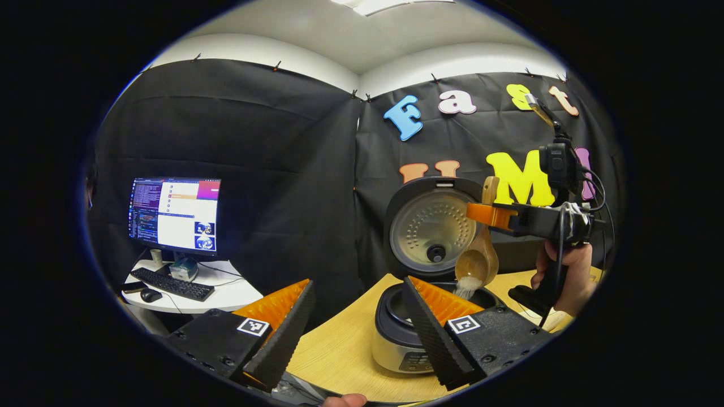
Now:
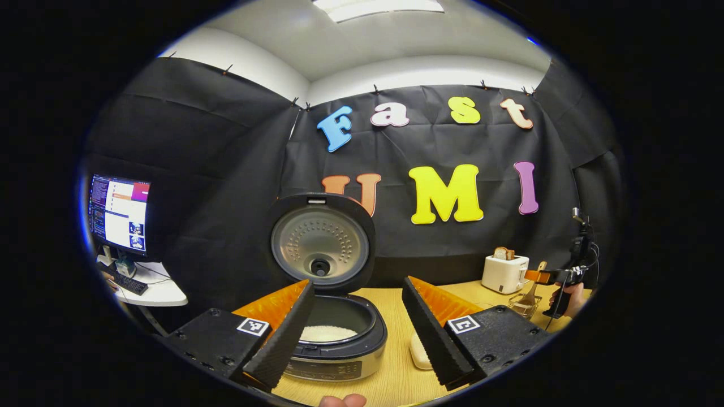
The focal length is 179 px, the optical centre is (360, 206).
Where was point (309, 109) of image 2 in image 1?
[371, 100]
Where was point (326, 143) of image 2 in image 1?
[397, 132]
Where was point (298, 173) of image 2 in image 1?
[373, 163]
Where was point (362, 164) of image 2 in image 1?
[438, 152]
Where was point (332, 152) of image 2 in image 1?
[405, 141]
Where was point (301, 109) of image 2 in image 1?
[362, 101]
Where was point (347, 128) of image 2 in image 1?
[416, 117]
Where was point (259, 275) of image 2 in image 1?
[336, 269]
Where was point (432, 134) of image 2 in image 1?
[500, 121]
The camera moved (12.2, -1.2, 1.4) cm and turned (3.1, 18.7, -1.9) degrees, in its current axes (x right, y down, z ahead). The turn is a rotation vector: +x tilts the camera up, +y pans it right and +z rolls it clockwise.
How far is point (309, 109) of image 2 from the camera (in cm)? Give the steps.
Same point in image 1: (371, 100)
Lens distortion: too large to triangulate
Depth by eye ≈ 118.0 cm
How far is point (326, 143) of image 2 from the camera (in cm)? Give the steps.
Same point in image 1: (397, 132)
Lens distortion: too large to triangulate
Depth by eye ≈ 105.7 cm
